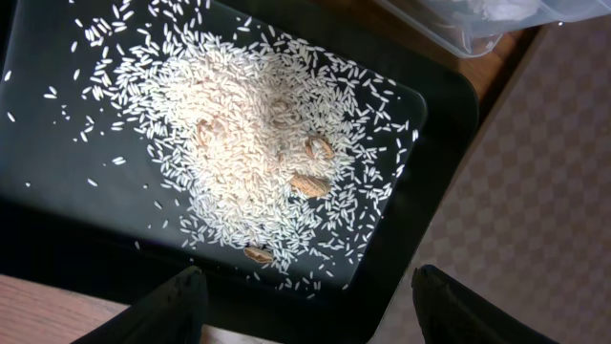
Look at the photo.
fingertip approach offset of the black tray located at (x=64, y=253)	7.1 cm
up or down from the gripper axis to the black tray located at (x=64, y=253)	down
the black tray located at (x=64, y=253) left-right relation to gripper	left
